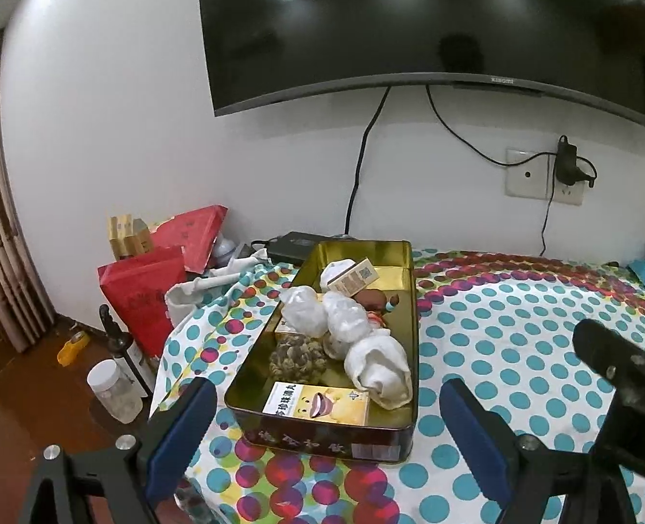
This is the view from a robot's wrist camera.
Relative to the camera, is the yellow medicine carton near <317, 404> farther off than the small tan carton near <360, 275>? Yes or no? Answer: no
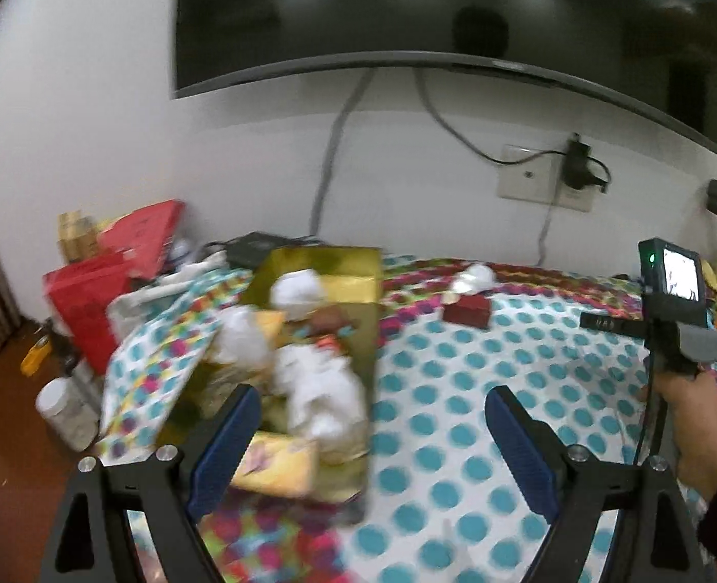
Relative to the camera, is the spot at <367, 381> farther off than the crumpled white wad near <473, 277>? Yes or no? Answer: no
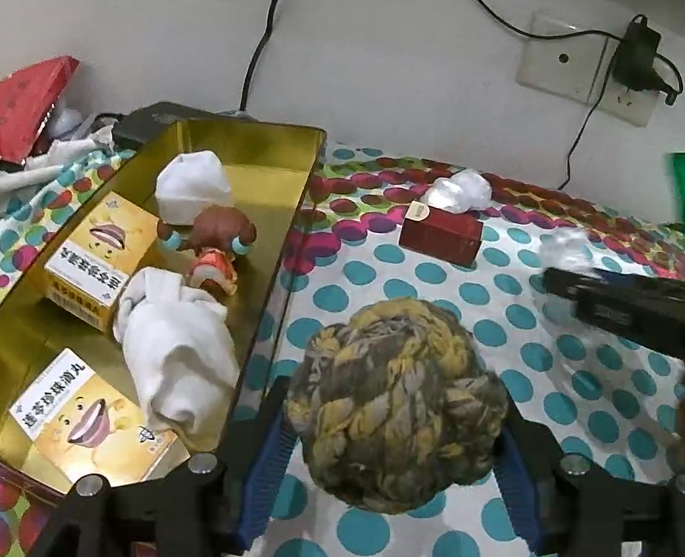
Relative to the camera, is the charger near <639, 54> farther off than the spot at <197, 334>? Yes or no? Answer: yes
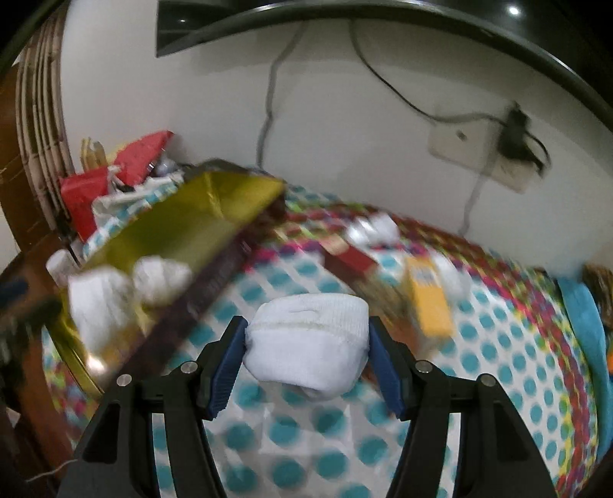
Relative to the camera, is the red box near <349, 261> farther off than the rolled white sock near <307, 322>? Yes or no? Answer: yes
